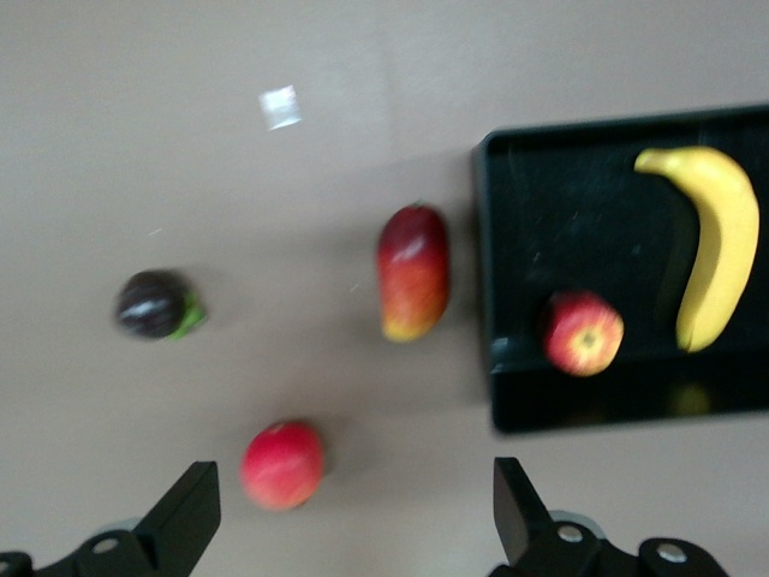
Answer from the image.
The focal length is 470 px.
1. Estimate the camera's range to the banana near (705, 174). Answer in cm. A rough figure will do.
38
2. sideways and vertical correction to aim the gripper at the banana in cm? A rough figure will do. Positive means right and up.
+27, +14
